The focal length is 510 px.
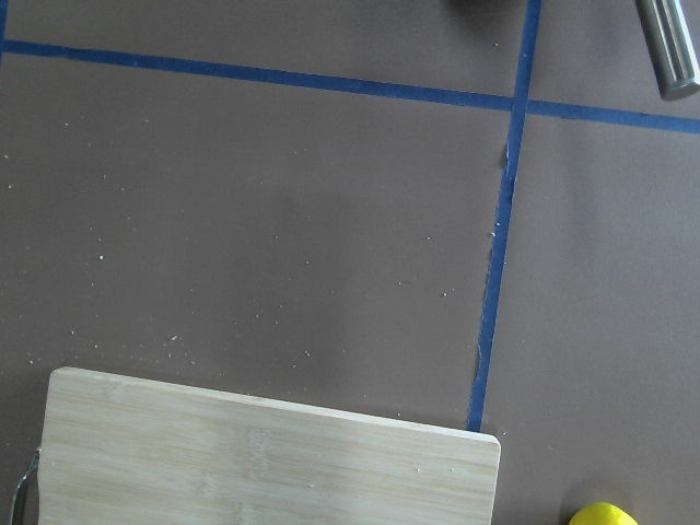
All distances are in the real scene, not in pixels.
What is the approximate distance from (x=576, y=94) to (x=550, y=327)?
0.171 metres

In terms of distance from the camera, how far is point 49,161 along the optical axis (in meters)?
0.394

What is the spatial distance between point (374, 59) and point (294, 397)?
26.1 centimetres

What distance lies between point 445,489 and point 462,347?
0.102m

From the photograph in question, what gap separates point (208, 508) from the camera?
368 mm

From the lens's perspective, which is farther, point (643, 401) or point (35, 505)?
point (35, 505)

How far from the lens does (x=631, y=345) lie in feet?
1.204

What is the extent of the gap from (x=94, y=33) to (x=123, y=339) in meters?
0.239

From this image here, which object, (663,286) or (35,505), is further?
(35,505)

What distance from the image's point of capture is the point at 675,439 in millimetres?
365

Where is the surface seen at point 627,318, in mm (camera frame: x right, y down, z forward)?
(200, 42, 367)

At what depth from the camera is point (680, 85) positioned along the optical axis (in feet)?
0.835

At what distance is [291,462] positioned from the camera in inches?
14.42

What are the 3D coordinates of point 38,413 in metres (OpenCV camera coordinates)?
(-0.244, 0.119, 0.393)

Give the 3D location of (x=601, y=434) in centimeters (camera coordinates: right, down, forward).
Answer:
(18.2, 12.7, 36.8)

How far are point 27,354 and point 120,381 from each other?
0.281 ft

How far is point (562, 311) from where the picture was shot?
370mm

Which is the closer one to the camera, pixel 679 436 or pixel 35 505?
pixel 679 436

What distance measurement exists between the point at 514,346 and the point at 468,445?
7.9 cm

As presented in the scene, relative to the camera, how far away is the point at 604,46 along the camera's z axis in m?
0.367

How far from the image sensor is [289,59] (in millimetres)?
382
